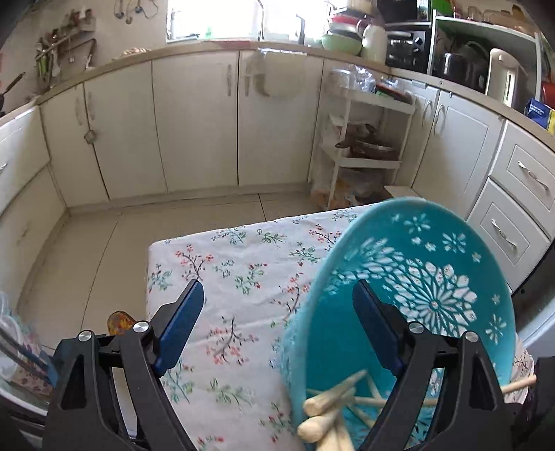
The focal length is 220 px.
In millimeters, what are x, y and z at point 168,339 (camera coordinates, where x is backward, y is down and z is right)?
(-68, 43, -41)

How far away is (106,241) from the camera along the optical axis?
808 mm

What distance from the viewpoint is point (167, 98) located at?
71.6cm

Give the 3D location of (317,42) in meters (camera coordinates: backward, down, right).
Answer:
(-1.005, -1.154, 0.256)

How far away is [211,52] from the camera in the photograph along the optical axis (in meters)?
0.639

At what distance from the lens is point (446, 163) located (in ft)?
2.104

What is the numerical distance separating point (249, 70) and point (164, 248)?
78.1 cm

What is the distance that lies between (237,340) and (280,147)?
931 mm

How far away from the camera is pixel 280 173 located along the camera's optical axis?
3.571ft

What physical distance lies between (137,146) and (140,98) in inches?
8.98

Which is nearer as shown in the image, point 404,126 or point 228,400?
point 228,400

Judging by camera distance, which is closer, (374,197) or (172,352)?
(172,352)

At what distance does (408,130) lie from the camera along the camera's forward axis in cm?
79.5

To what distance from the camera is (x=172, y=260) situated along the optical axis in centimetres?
26.5

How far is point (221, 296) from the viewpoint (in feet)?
0.781

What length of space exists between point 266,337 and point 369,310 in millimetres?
149

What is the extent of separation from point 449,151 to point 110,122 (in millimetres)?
1427

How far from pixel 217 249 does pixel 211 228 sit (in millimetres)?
693

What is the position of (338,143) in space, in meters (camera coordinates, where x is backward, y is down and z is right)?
(-0.704, -0.283, 0.212)

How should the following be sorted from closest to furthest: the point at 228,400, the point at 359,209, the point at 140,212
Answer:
the point at 228,400, the point at 359,209, the point at 140,212

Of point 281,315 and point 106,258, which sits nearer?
point 281,315

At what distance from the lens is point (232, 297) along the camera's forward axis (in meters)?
0.239

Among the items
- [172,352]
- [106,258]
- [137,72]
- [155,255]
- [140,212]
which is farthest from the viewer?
[140,212]
